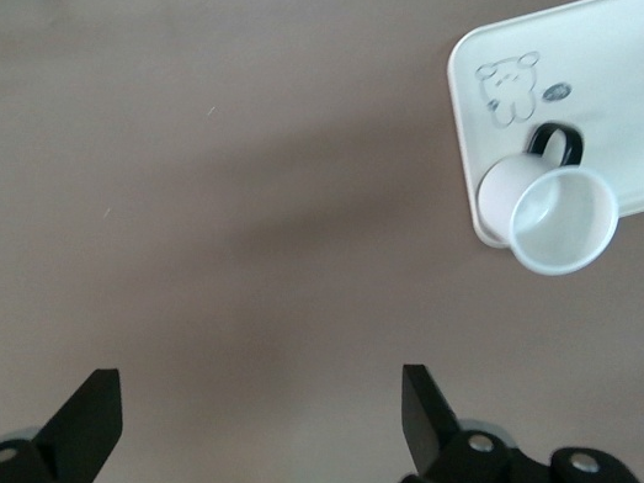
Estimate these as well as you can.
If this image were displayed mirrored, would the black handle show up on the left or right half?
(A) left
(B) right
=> (A)
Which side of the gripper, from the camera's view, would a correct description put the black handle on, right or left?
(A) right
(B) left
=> (A)
